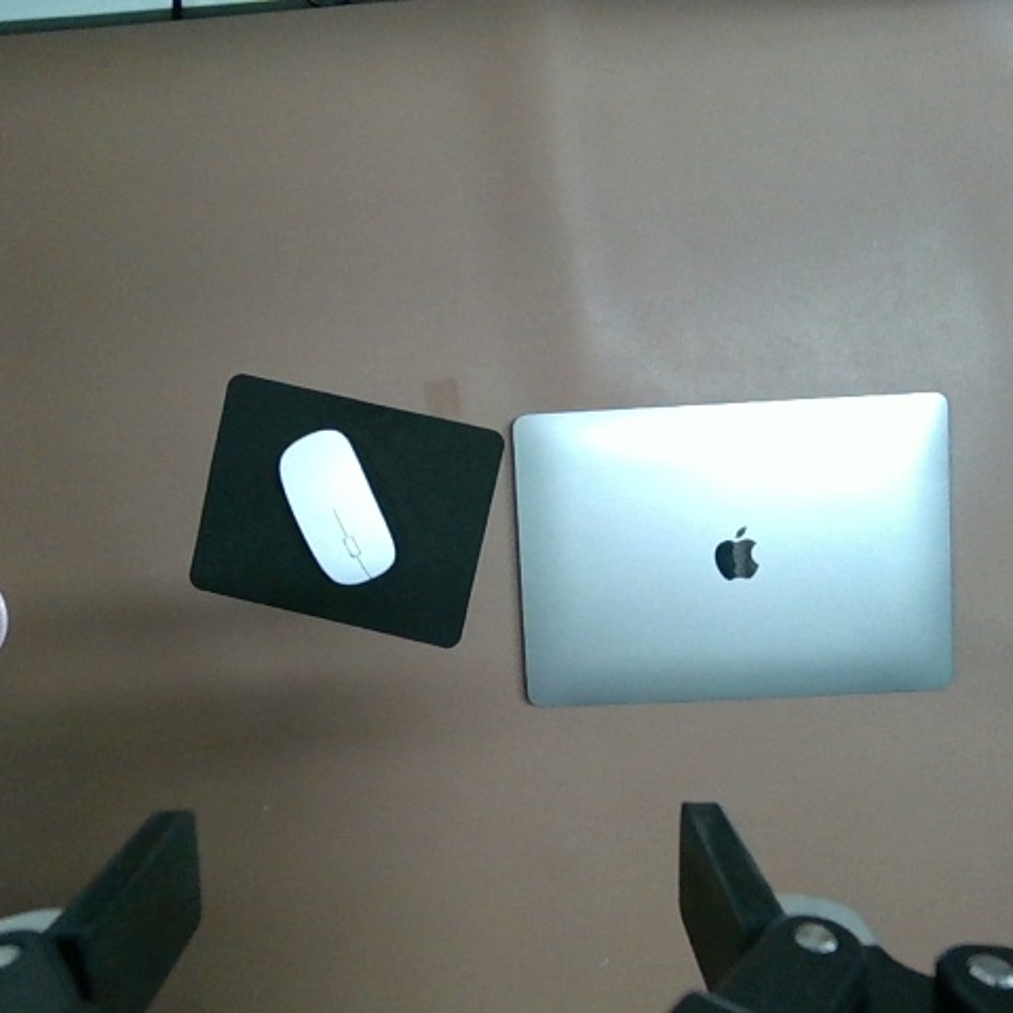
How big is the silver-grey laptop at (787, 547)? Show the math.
Actual span ≈ 30.2 cm
Endpoints: (519, 561), (947, 540)
Apparent span = √((947 − 519)² + (561 − 540)²) = 429 px
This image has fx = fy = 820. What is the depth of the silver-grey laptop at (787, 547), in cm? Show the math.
Depth = focal length × actual span / apparent span = 820 × 30.2 / 429 = 57.7 cm
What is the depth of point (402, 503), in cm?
59.5
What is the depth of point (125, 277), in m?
0.595
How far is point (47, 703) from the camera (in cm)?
62.1
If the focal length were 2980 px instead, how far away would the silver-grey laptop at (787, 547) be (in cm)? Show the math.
Depth = focal length × actual span / apparent span = 2980 × 30.2 / 429 = 209.8 cm
